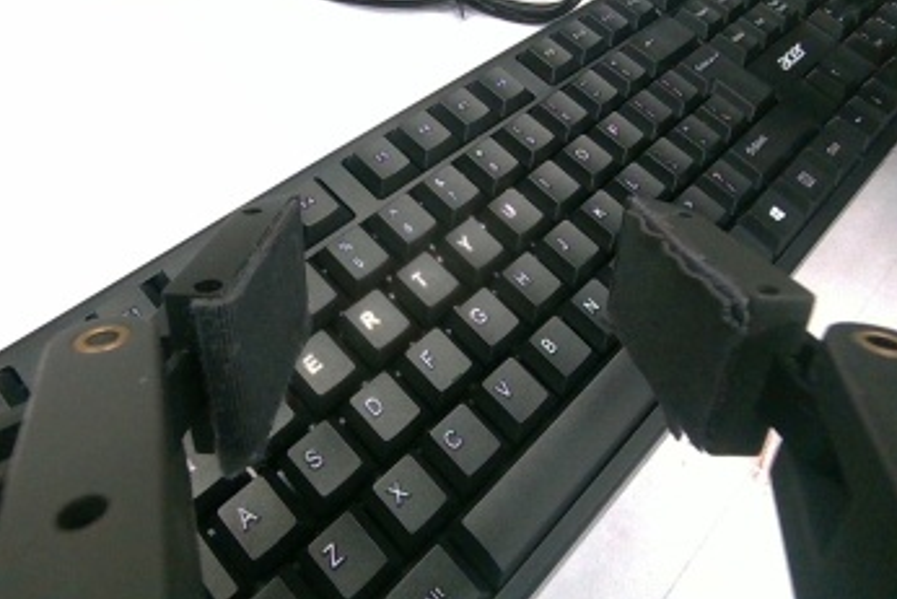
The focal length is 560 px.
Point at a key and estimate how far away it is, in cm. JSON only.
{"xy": [408, 501], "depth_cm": 12.9}
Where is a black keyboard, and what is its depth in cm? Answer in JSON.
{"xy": [698, 94], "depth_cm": 21.1}
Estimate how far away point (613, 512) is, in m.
0.153
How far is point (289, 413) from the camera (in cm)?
13.4
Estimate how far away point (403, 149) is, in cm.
18.5
